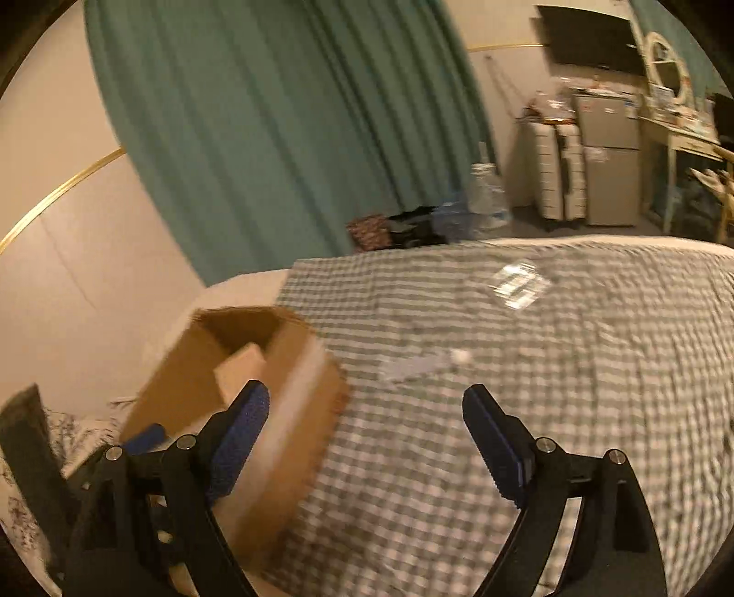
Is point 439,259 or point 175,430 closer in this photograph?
point 175,430

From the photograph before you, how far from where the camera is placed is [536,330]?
31.2cm

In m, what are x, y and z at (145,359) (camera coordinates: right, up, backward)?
(-0.593, -0.137, -0.579)

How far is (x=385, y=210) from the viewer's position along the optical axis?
213.2cm

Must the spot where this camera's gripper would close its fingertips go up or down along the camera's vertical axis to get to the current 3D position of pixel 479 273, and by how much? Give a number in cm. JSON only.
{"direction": "up", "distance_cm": 8.9}

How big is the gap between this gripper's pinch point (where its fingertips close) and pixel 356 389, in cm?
24.5

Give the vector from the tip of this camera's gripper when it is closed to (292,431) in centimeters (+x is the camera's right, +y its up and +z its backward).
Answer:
(-7.3, -8.2, -11.9)

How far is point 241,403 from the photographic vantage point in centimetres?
9.3

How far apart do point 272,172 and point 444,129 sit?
1246 mm

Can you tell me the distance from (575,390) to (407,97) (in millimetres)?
2006

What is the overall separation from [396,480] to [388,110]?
210.3cm

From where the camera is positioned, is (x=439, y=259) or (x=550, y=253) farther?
(x=439, y=259)

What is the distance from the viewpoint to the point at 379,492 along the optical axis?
0.25m

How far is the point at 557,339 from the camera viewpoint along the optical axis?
0.29m

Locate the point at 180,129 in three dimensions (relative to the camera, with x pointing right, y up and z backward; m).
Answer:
(-0.663, 0.636, -0.694)

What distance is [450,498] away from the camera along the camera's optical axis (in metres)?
0.22

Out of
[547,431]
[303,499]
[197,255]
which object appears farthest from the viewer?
[197,255]

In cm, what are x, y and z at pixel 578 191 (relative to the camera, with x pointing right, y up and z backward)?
(118.6, 65.2, -115.8)

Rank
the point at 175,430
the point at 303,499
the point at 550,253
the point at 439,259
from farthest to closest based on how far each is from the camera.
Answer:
1. the point at 439,259
2. the point at 550,253
3. the point at 175,430
4. the point at 303,499

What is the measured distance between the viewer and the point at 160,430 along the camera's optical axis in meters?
0.18

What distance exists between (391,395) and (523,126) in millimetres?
1776

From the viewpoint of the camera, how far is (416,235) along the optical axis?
1.77 m

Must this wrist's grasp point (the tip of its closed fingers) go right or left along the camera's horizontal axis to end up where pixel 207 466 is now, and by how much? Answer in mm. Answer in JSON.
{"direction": "left", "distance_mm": 47}

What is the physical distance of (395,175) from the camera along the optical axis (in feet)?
6.43

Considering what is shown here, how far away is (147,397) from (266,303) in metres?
0.34

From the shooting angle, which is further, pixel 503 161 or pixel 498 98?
pixel 503 161

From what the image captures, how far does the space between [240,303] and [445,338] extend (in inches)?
19.87
